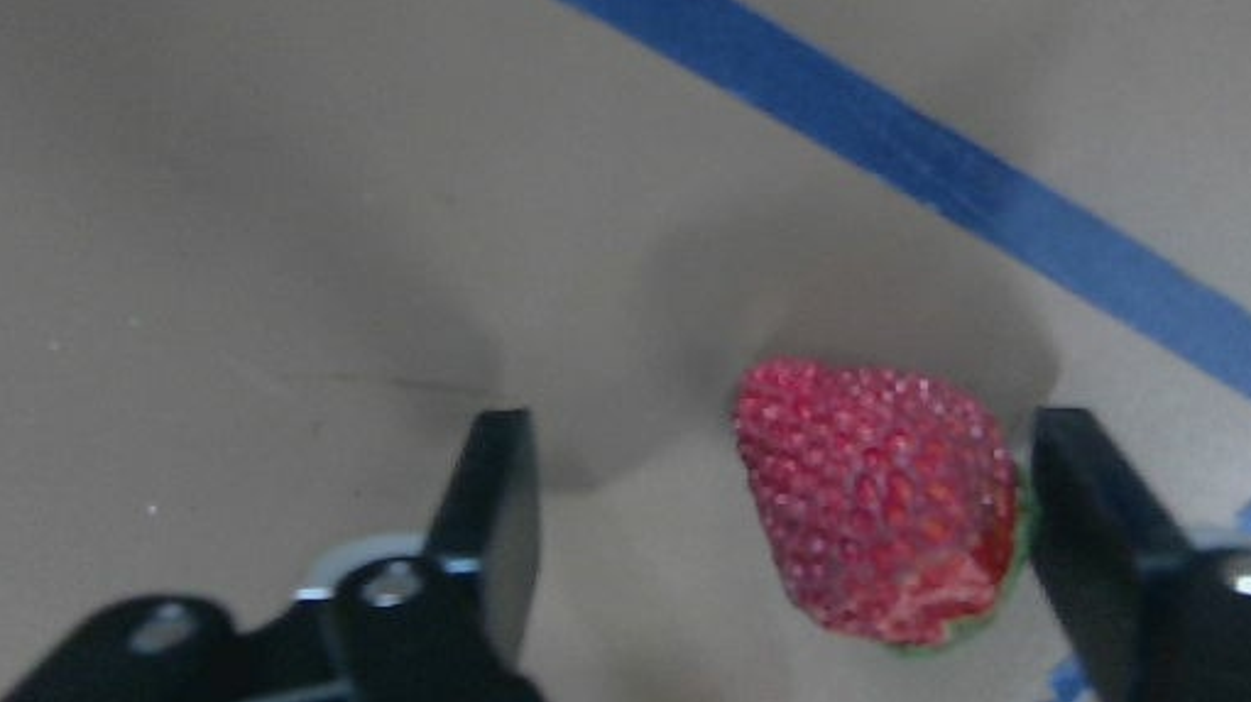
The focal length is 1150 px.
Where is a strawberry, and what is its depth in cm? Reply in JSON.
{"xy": [885, 475], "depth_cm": 12.7}
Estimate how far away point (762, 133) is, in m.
0.132
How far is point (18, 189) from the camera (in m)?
0.137
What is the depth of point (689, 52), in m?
0.127
